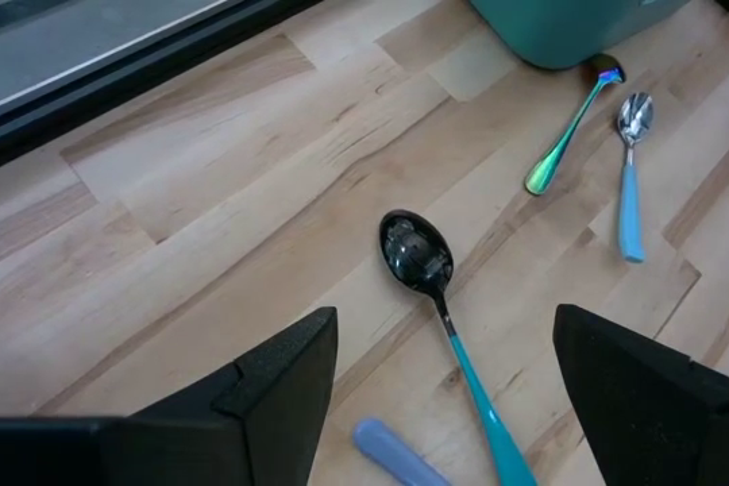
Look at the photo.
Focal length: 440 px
Question: Drawing a vertical divider line midway between the blue handle located at 629,211 and the teal handle located at 504,459, which side of it is the teal handle located at 504,459 on, left or right?
A: right
B: left
Answer: B: left

Question: If tape were laid horizontally from the left edge of the picture, which would it reach using less tape, the blue handle located at 629,211 or the teal handle located at 504,459?
A: the blue handle
B: the teal handle
Answer: B: the teal handle

